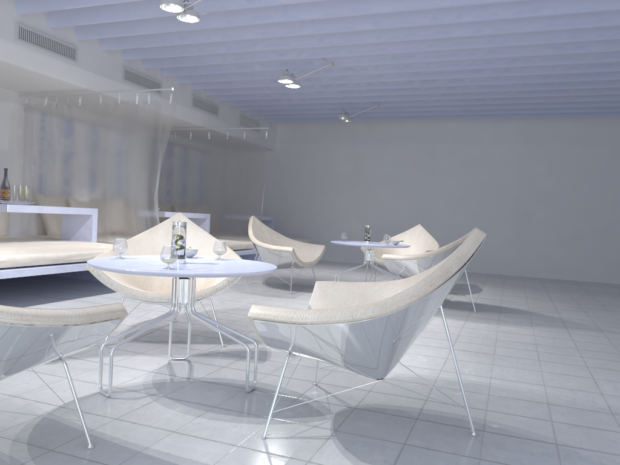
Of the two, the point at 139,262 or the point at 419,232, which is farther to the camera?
the point at 419,232

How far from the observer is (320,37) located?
5260mm

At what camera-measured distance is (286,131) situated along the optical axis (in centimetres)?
1006

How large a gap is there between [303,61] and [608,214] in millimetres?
5354

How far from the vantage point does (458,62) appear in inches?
229

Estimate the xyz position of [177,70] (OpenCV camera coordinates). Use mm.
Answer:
(-1642, -2010, 6664)

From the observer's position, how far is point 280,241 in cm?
601

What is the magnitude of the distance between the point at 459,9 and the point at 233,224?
4.26m

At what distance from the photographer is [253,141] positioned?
746 cm

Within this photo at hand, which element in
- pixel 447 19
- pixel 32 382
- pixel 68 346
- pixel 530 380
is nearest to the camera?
pixel 68 346

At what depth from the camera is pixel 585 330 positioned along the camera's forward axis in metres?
4.18

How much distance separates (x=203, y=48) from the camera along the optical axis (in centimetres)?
573

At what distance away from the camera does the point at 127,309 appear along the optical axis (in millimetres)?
4101

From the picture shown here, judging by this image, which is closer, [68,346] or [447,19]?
[68,346]

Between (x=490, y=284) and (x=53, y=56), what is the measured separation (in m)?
5.76

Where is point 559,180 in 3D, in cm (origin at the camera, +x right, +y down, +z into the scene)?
(391, -82, 843)

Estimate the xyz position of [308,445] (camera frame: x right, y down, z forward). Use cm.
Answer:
(-1, 72, 181)

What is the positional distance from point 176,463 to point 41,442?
0.47m

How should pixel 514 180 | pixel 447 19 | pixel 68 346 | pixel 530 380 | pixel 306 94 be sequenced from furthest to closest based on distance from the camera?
1. pixel 514 180
2. pixel 306 94
3. pixel 447 19
4. pixel 530 380
5. pixel 68 346

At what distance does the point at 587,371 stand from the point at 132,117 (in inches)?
182

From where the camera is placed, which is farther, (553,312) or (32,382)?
(553,312)

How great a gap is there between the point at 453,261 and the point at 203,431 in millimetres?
1047

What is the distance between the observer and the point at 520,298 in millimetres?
5909
